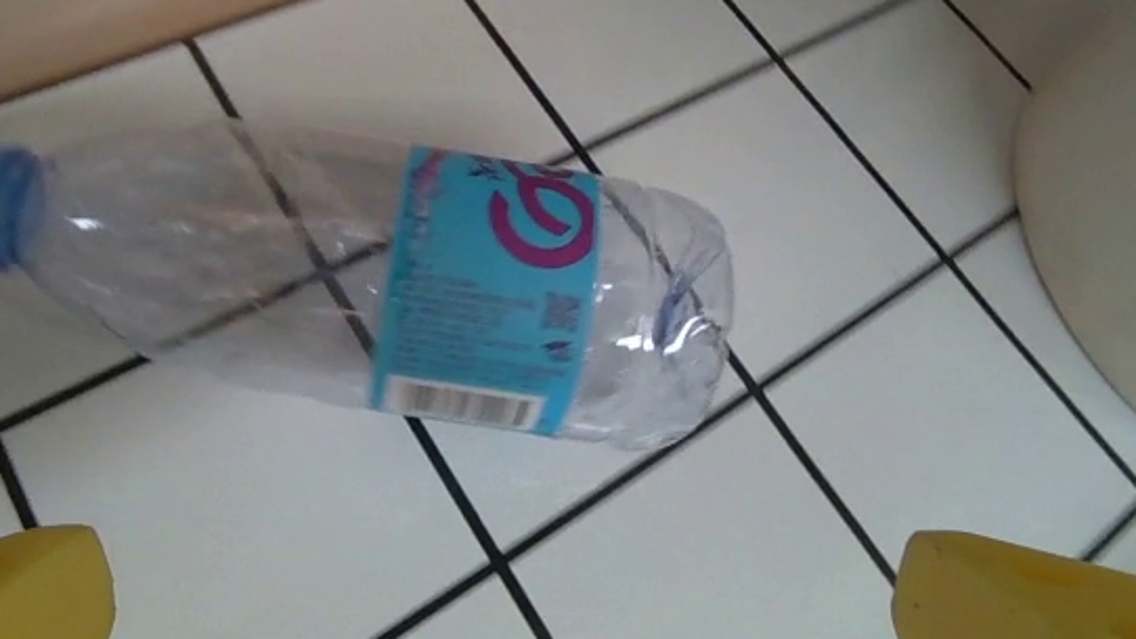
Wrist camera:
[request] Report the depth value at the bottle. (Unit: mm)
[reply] 189 mm
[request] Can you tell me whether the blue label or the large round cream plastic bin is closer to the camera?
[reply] the blue label
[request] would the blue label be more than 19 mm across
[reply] yes
